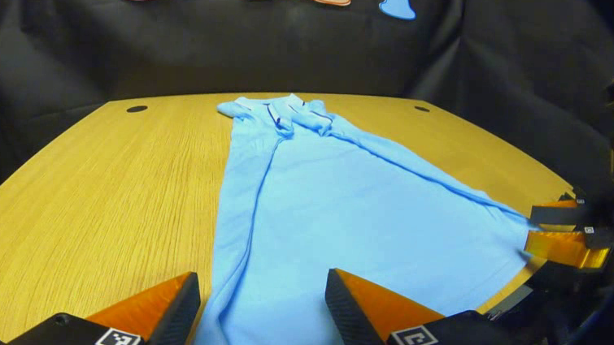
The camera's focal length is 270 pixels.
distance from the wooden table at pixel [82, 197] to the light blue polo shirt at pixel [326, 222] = 266 millimeters
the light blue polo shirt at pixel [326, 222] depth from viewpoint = 234 millimeters
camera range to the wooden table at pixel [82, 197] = 208 millimeters
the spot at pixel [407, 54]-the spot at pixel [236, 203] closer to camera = the spot at pixel [236, 203]
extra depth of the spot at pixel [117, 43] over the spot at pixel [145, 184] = 228 millimeters
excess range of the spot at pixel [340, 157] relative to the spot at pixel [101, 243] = 189 millimeters
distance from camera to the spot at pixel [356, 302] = 109 millimeters
